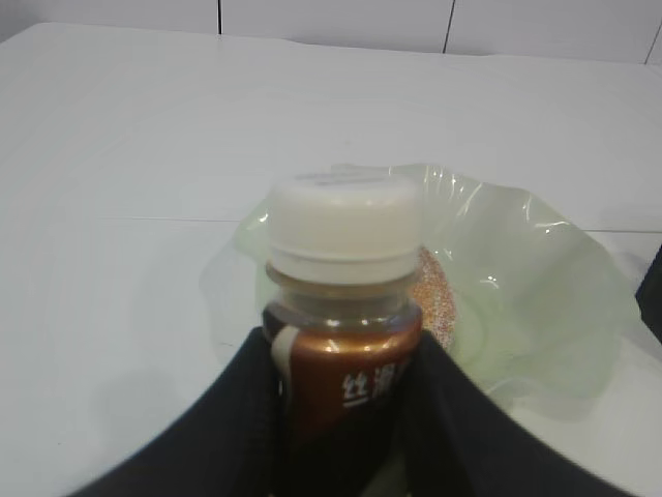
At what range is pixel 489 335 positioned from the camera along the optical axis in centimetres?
31.1

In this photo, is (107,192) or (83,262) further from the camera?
(107,192)

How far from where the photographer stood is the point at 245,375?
9.4cm

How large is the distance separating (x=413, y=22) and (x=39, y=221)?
2.368ft

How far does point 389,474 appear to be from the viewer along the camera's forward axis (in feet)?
0.336

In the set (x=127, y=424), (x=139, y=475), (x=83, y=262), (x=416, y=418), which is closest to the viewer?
(x=139, y=475)

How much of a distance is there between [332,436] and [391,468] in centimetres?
1.8

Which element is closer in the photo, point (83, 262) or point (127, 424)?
point (127, 424)

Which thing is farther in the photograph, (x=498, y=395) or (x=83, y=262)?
(x=83, y=262)

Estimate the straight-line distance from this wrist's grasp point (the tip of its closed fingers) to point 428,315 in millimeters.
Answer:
134

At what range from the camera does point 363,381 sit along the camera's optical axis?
0.294ft

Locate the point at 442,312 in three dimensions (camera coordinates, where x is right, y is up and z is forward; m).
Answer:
(0.055, -0.040, 0.255)

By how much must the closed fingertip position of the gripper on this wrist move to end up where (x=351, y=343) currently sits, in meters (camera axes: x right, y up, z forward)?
(0.001, 0.012, -0.032)

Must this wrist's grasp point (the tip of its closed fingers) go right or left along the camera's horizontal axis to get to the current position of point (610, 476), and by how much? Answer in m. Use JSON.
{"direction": "right", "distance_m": 0.128}

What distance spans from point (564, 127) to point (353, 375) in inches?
25.07

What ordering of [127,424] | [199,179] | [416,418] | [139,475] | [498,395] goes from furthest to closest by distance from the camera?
[199,179], [498,395], [127,424], [416,418], [139,475]

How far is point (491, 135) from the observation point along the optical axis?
0.596 m

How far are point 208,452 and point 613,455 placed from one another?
0.249 meters

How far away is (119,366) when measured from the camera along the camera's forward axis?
26.9cm

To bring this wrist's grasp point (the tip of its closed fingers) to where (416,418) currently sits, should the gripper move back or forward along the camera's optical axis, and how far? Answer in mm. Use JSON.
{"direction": "back", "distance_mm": 31}

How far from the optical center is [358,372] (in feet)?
0.291

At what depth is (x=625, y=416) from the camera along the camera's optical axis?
0.890 feet

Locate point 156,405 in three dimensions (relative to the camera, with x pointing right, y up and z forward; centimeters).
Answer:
(-8.6, -8.5, 25.1)

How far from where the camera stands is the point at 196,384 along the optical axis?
26.3cm

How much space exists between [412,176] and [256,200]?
0.134 meters

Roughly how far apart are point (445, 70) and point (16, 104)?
1.948 feet

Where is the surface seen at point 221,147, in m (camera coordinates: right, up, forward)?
(-0.109, 0.084, 0.505)
